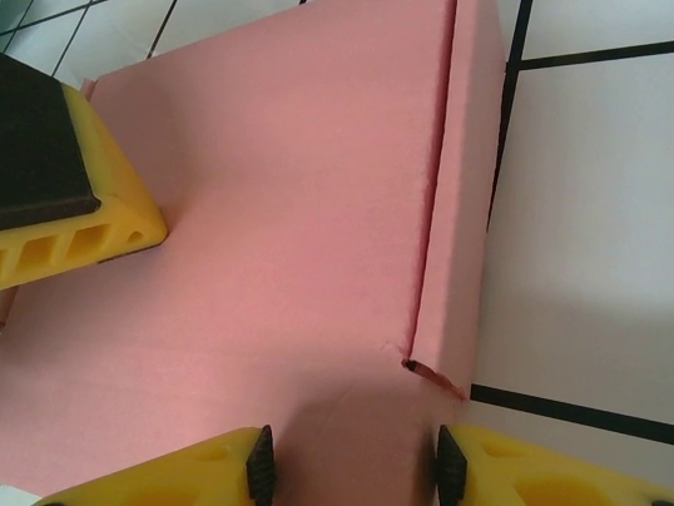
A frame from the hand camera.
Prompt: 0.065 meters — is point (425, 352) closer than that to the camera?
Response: no

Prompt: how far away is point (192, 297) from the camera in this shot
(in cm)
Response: Close to 12.4 centimeters.

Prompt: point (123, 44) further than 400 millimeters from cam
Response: no

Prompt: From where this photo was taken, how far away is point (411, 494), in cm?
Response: Estimated at 8.2 centimeters.

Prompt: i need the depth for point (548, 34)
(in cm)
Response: Around 15.3 centimeters.

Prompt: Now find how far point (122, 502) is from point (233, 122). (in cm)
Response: About 10.4 centimeters.

